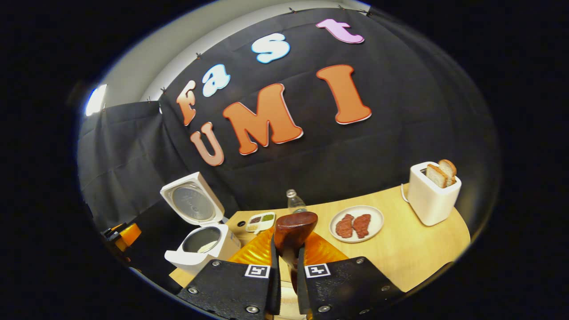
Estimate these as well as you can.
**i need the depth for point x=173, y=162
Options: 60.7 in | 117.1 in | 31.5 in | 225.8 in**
31.5 in

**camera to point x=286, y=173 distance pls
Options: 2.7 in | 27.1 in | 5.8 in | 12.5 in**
27.1 in

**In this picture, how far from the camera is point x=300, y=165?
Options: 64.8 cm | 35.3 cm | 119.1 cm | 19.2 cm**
64.8 cm

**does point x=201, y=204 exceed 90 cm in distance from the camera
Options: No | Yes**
No

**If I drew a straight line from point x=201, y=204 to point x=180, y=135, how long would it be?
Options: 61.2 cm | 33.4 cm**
61.2 cm

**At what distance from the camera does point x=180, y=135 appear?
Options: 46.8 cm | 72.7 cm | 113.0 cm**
72.7 cm

